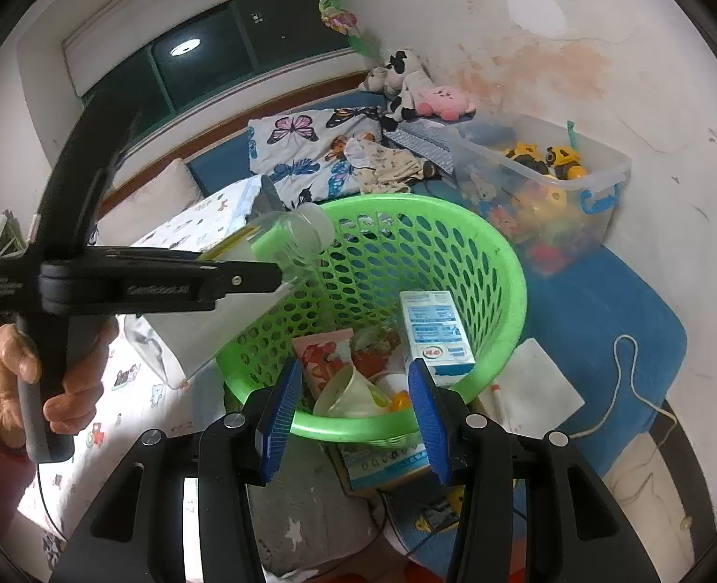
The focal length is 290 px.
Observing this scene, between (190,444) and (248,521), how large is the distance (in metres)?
0.032

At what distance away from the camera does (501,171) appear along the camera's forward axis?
52.2 cm

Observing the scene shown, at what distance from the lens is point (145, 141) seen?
56.63 inches

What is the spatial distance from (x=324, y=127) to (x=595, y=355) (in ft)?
3.972

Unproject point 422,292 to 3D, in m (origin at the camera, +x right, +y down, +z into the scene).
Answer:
(0.075, 0.002, 0.333)

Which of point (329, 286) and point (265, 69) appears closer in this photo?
point (329, 286)

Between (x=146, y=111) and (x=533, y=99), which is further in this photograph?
(x=146, y=111)

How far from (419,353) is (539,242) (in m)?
0.430

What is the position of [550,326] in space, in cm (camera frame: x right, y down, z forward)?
(36.8, 6.6, 46.3)

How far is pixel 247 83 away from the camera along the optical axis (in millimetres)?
1466

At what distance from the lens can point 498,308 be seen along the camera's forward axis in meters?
0.215

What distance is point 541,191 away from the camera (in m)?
0.449

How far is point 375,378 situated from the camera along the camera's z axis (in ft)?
1.116

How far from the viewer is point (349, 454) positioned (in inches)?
14.26

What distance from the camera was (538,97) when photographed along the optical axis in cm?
55.3

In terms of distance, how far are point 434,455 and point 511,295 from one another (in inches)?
6.08

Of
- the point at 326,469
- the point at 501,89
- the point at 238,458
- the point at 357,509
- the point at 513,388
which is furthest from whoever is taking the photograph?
the point at 501,89

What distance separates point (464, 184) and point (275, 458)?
2.607ft

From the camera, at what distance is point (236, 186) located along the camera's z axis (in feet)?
1.877

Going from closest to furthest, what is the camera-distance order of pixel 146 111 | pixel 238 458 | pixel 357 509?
1. pixel 238 458
2. pixel 357 509
3. pixel 146 111

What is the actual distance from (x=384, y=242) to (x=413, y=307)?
0.091 m

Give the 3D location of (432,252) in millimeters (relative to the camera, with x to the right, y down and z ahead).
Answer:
(87, -46, 330)

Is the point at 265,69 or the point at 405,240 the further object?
the point at 265,69
